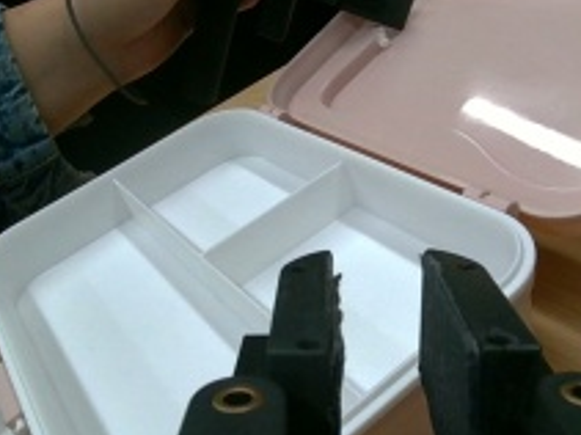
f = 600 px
Q1. What depth would a depth sensor at the camera report for point x=419, y=240?
A1. It's about 23.5 cm away.

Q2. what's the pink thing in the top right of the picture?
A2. an open plastic lid

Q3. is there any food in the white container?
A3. no, it's empty

Q4. Which is nearer to the camera, would you say: point x=207, y=72 or the tray at x=163, y=329?
A4. It looks like the tray at x=163, y=329 is nearer.

Q5. How far is point x=309, y=125 from the tray at x=163, y=329?
A5. Roughly 14.7 cm.

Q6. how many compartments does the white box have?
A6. three

